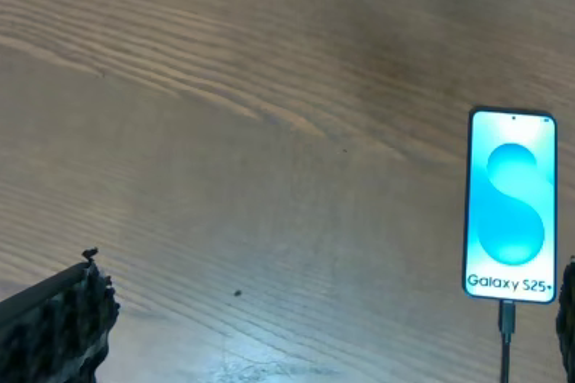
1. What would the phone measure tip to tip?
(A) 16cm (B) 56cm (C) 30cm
A
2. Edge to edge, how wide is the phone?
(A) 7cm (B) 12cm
A
